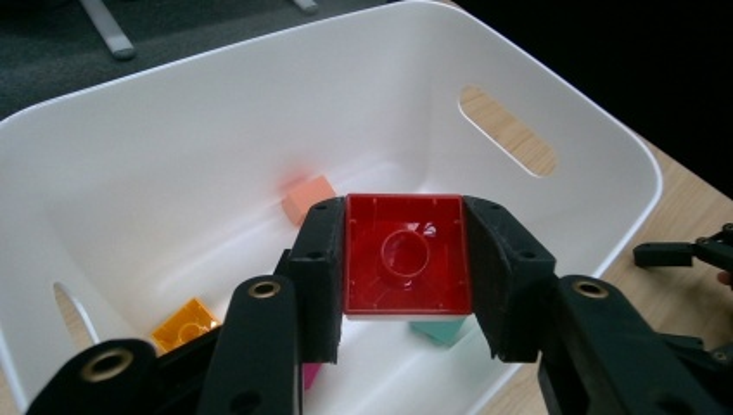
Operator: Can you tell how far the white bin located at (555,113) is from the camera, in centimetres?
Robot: The white bin located at (555,113) sits about 21.8 centimetres away.
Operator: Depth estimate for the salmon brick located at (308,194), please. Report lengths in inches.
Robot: About 10.8 inches.
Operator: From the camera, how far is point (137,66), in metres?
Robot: Estimated at 1.291 metres.
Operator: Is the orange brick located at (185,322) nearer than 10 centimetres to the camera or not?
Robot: no
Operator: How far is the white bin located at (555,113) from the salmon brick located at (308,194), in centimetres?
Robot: roughly 16.9 centimetres
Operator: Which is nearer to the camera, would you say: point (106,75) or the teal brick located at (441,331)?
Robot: The teal brick located at (441,331), by the look of it.
